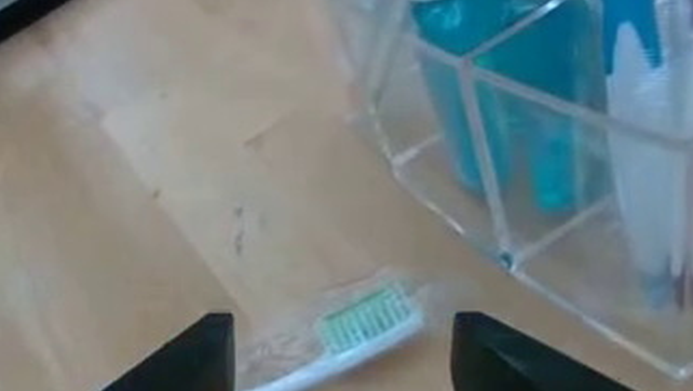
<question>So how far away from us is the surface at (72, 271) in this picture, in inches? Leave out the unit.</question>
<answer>11.3</answer>
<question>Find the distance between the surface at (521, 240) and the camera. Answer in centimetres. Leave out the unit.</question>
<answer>22.8</answer>
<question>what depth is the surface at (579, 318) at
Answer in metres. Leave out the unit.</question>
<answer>0.203</answer>
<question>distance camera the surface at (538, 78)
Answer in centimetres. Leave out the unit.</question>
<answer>18.8</answer>
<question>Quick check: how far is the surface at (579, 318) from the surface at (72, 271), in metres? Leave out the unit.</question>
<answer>0.202</answer>
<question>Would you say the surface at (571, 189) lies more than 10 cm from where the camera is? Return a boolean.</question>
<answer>True</answer>
